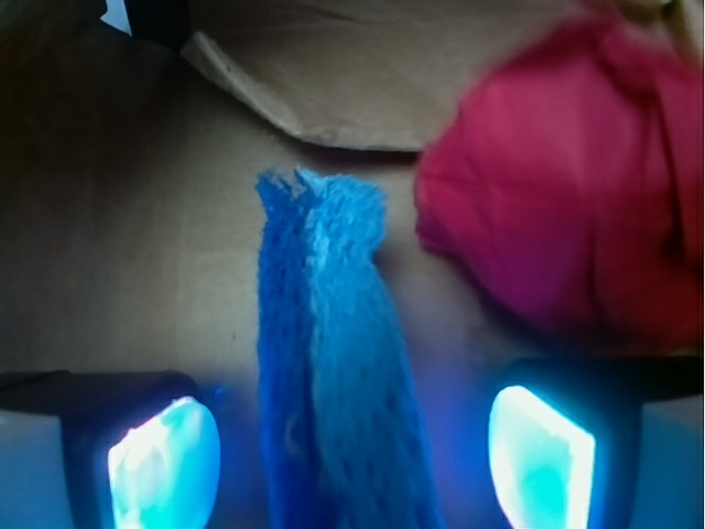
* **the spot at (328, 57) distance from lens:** 9 centimetres
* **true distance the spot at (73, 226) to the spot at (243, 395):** 5 centimetres
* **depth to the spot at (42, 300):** 7 centimetres
